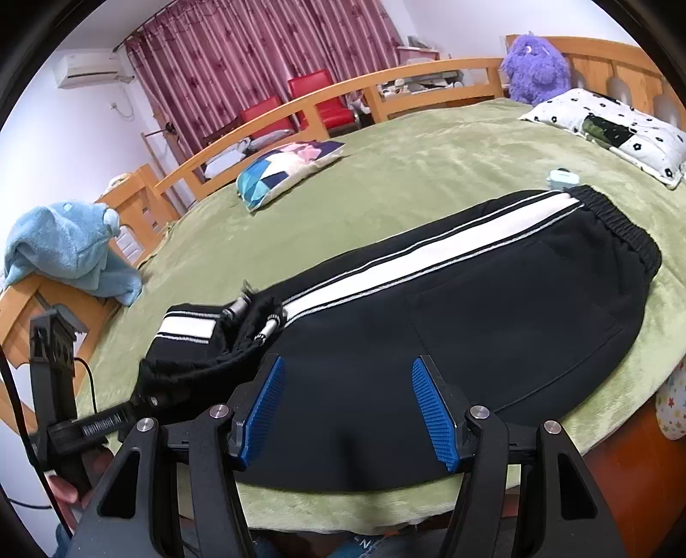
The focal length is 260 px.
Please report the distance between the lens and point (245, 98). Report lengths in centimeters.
175.5

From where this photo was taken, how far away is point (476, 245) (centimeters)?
26.2

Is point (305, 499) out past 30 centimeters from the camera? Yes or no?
No

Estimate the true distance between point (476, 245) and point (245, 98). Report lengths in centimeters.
248.1

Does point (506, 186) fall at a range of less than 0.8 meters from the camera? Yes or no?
Yes

